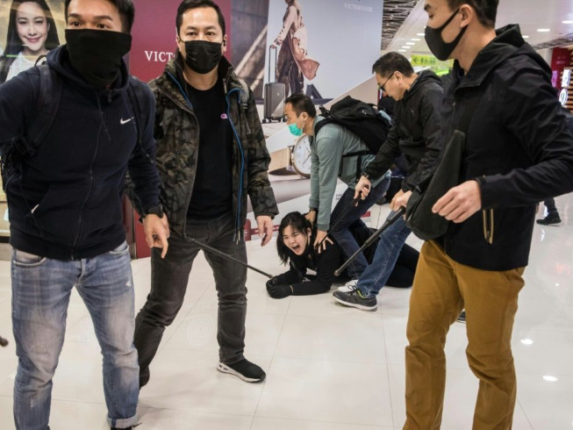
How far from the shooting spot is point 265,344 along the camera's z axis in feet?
9.73

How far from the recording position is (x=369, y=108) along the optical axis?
3789mm

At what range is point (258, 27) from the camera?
483 cm

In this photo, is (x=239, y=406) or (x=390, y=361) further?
(x=390, y=361)

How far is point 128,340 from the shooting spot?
1856 mm

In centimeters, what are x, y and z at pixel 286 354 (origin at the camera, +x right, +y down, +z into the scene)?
(0, 73, 285)

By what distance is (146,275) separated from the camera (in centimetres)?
405

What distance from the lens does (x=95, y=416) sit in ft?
7.33

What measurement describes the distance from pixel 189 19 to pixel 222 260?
3.23ft

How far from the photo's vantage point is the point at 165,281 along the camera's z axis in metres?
2.22

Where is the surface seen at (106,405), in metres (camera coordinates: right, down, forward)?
(-0.71, 0.76, 2.16)

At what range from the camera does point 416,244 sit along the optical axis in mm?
5154

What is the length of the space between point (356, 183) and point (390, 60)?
2.96 ft

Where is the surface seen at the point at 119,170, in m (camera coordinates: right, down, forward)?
(-0.52, -0.14, 1.70)

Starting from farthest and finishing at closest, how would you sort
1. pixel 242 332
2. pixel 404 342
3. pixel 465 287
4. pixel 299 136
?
1. pixel 299 136
2. pixel 404 342
3. pixel 242 332
4. pixel 465 287

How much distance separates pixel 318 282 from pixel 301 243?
11.6 inches

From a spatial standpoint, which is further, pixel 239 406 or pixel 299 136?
pixel 299 136

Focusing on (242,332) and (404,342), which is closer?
(242,332)

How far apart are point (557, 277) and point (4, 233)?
14.5ft

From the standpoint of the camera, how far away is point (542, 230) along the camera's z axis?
596cm

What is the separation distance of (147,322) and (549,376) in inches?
75.6

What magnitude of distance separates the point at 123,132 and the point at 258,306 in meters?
2.08

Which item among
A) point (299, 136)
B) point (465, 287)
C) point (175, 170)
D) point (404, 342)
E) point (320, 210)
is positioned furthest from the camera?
point (299, 136)
